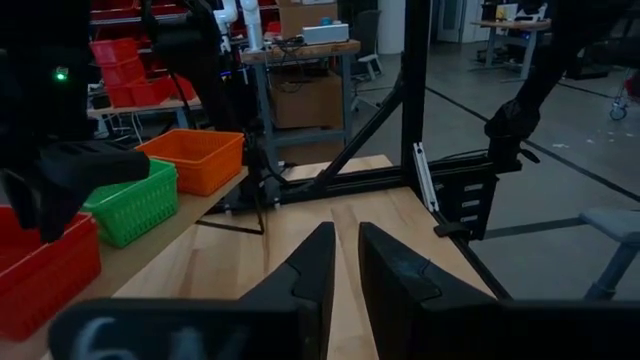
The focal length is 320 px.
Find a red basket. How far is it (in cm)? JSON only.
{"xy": [123, 73], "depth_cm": 190.6}
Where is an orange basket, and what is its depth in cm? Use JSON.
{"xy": [218, 155], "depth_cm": 48.5}
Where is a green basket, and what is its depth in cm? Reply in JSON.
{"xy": [130, 206], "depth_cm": 37.6}
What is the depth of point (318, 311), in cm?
5.6
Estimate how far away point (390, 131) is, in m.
3.417
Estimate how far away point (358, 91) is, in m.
4.260
